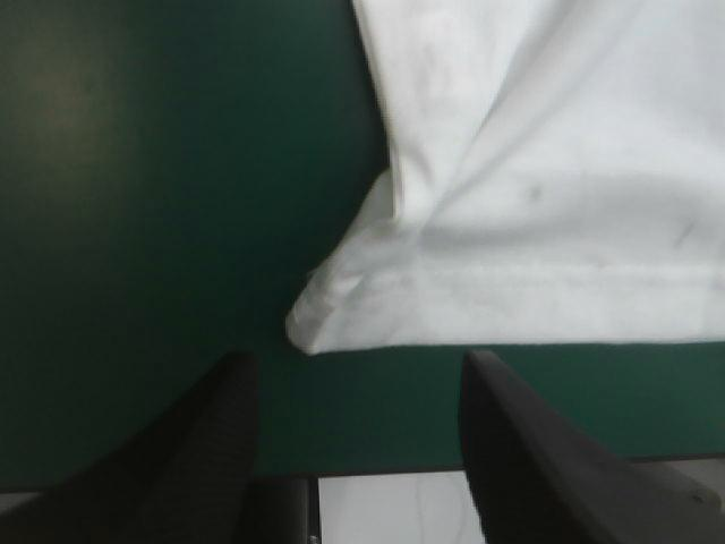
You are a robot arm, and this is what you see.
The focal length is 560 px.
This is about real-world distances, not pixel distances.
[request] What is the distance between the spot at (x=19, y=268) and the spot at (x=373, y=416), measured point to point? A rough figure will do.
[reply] Around 11cm.
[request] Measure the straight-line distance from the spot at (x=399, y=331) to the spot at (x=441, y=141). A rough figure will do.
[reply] Around 6cm.
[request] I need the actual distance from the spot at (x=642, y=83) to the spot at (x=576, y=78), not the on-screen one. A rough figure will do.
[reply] Around 2cm.
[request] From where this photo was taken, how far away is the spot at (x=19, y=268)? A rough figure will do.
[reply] Around 15cm.
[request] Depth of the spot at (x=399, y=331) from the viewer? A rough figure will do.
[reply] Around 16cm.
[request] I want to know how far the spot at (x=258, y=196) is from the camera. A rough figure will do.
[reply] Around 15cm.
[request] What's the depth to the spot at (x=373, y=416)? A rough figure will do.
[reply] Around 17cm.
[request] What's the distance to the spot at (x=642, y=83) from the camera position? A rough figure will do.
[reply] Around 14cm.
